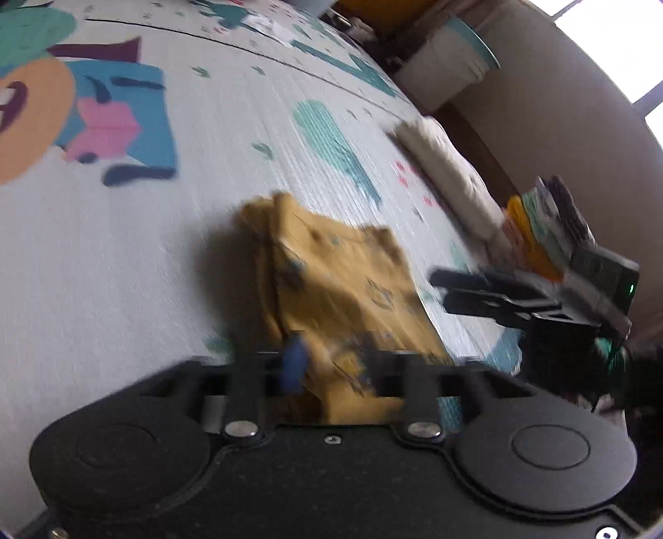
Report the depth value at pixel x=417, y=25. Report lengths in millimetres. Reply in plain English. Looks like 1326 millimetres.
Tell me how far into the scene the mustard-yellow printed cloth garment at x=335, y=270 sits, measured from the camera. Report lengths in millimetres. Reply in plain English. About 195 millimetres from the camera.
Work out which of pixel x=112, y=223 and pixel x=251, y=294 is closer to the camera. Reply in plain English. Should be pixel x=112, y=223.
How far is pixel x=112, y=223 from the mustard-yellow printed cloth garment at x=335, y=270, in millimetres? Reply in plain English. About 146 millimetres apart.
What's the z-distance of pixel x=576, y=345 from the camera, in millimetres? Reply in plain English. 179 millimetres, roughly.
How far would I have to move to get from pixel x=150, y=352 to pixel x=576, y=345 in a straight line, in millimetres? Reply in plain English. 290 millimetres or so.
